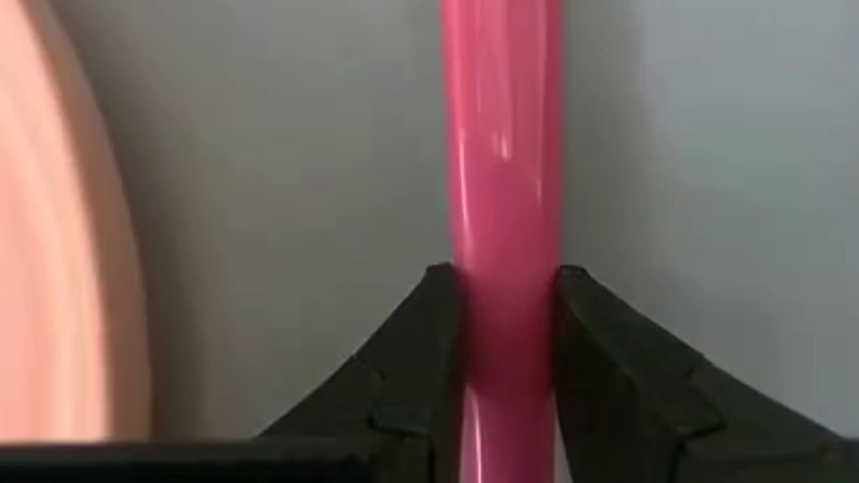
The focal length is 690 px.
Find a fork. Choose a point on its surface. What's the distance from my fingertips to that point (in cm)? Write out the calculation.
Where the fingertips would meet: pixel (508, 300), depth ≈ 11.0 cm
Fork: pixel (501, 172), depth ≈ 10.2 cm
Ahead = object depth − fingertip depth = 10.2 − 11.0 = -0.8 cm
Right of the fingertips ≈ -0.2 cm
Down from the fingertips ≈ -2.0 cm
Distance = √(ahead² + right² + down²) = √((-0.8)² + (-0.2)² + (-2.0)²) = 2.2 cm
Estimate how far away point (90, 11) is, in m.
0.149
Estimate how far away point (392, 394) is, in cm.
6.6
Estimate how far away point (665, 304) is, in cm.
12.1
